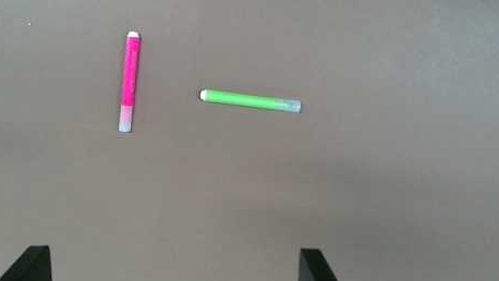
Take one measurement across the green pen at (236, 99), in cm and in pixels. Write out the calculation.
Real size ~ 13.8 cm
Edge pixels: (199, 94), (301, 108)
Size in the image = sqrt((301 - 199)**2 + (108 - 94)**2) = 103 px
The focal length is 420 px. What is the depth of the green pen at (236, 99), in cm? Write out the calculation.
Depth = focal length * real size / size in the image = 420 * 13.8 / 103 = 56.3 cm
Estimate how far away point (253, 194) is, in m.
0.587
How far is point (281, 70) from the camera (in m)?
0.562
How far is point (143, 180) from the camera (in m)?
0.586
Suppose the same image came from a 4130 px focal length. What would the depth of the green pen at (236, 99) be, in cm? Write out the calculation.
Depth = focal length * real size / size in the image = 4130 * 13.8 / 103 = 553.3 cm
